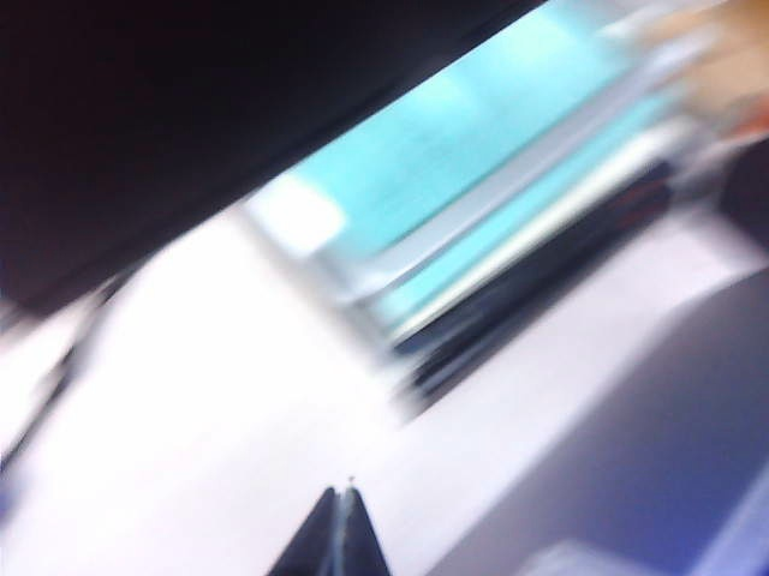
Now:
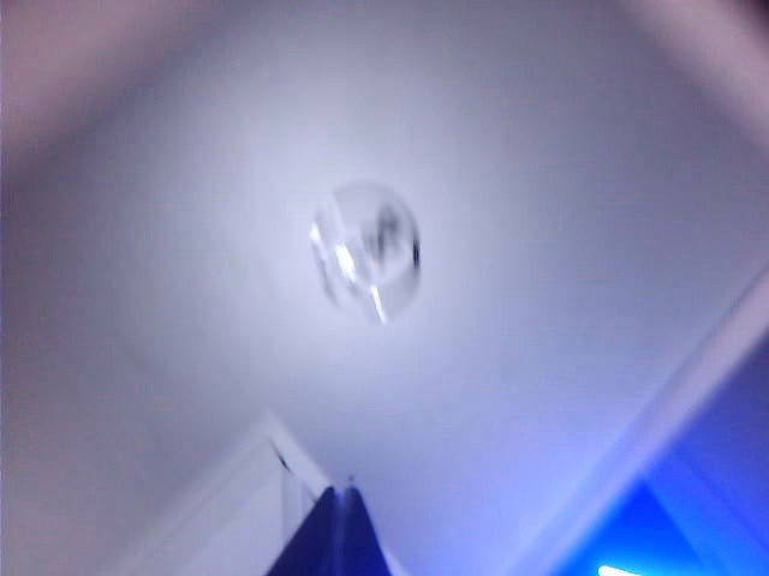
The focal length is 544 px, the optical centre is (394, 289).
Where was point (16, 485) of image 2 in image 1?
out of view
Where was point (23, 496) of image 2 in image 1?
out of view
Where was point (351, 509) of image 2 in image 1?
on the gripper
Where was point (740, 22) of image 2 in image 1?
out of view
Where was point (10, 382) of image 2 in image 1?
out of view
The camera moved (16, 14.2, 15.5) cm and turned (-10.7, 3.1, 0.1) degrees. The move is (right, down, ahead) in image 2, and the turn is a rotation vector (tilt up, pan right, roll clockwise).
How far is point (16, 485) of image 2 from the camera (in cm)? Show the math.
Match in image 1: out of view, so can't triangulate
Depth ≈ 17.8 cm
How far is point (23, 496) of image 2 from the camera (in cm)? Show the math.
Match in image 1: out of view, so can't triangulate
Depth ≈ 17.8 cm
